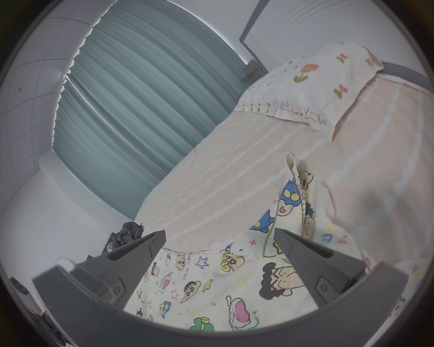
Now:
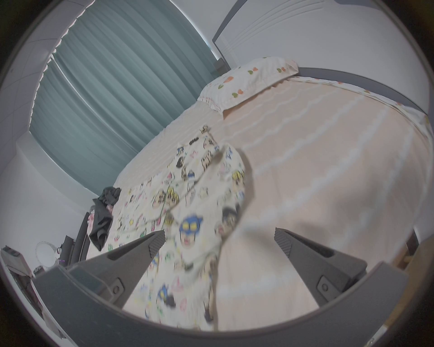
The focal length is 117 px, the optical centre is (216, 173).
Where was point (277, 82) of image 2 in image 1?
[372, 80]
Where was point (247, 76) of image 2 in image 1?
[340, 65]
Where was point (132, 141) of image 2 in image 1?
[160, 162]
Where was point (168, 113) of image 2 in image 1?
[199, 132]
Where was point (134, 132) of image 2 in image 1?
[161, 154]
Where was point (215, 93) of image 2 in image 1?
[292, 91]
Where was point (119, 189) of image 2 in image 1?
[141, 228]
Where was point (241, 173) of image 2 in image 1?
out of view
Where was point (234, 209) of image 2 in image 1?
out of view
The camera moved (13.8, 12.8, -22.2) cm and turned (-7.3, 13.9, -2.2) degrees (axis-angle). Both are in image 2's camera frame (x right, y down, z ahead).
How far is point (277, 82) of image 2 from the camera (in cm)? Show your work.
Same point in image 1: (372, 80)
Lens distortion: too large to triangulate
Estimated depth ≈ 37.6 cm
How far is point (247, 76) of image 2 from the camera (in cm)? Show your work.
Same point in image 1: (340, 65)
Lens distortion: too large to triangulate
Estimated depth ≈ 36.9 cm
